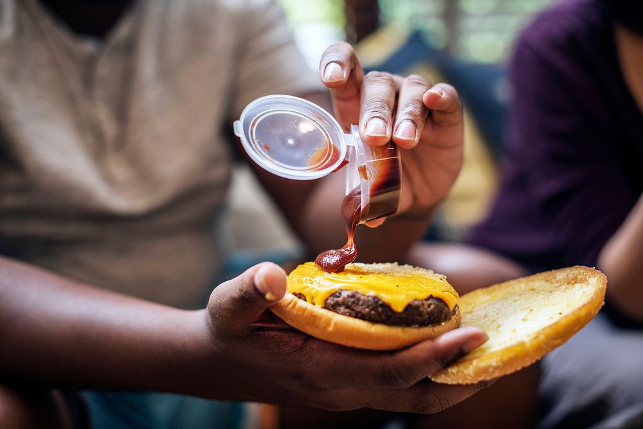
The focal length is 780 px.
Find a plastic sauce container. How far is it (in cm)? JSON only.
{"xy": [319, 150], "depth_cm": 43.4}
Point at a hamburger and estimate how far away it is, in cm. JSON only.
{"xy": [440, 311], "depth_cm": 40.8}
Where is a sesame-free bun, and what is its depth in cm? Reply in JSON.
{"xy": [359, 327], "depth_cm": 38.5}
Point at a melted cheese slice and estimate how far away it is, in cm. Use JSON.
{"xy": [372, 283], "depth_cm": 40.7}
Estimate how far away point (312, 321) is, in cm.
39.0
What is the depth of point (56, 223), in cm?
58.4
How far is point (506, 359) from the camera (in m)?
0.378
